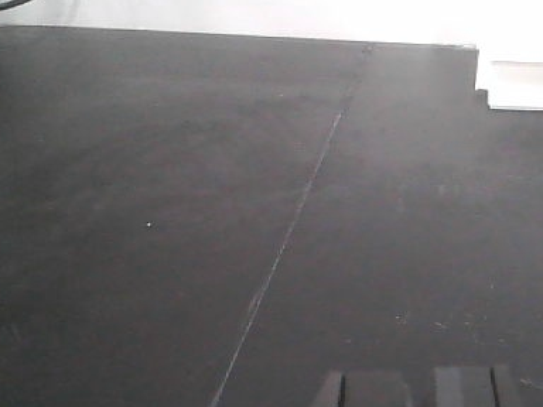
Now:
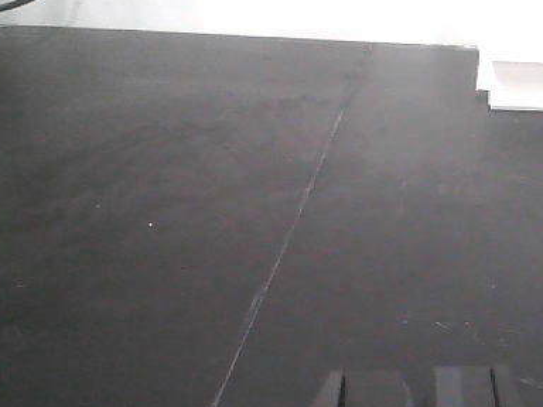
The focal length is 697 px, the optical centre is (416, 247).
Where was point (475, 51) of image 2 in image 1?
[474, 50]
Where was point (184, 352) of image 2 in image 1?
[182, 352]
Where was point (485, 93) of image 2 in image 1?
[484, 93]
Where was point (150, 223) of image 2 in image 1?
[148, 223]
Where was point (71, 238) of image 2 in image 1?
[69, 237]
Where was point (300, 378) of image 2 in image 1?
[299, 377]
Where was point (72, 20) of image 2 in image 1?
[71, 19]
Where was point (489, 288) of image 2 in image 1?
[489, 288]
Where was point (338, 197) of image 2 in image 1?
[337, 196]
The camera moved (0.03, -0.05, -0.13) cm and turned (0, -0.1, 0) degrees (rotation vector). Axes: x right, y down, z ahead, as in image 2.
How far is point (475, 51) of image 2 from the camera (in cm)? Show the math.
In image 1: (474, 50)
Lens distortion: small
With the camera's turn undone = (474, 50) rotated by (0, 0.1, 0) degrees = (475, 50)
Shift in y = 50 - 51 = -1 px, too small to triangulate
Depth by eye ≈ 79.5 cm
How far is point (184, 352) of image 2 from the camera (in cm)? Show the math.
In image 1: (182, 352)
Lens distortion: small
With the camera's turn undone = (182, 352) rotated by (0, 0.1, 0) degrees = (183, 352)
Shift in x = 183 - 184 = -1 px, too small to triangulate
Depth by eye ≈ 35.5 cm
